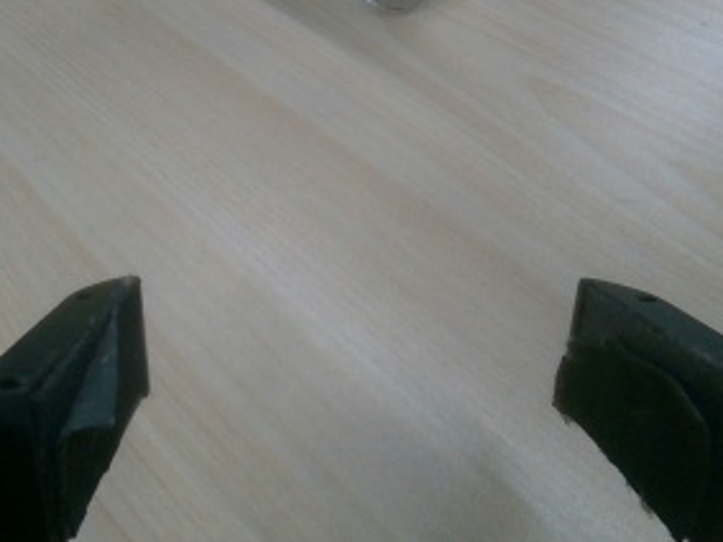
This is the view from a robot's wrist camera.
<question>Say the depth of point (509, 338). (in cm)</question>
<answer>14.6cm.</answer>
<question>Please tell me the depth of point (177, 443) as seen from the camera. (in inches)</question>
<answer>5.1in.</answer>
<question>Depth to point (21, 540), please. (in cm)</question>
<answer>6.0cm.</answer>
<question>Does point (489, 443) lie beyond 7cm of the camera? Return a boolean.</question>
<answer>True</answer>
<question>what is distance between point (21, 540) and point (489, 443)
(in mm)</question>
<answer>100mm.</answer>
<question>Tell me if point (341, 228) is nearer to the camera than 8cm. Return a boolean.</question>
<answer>False</answer>
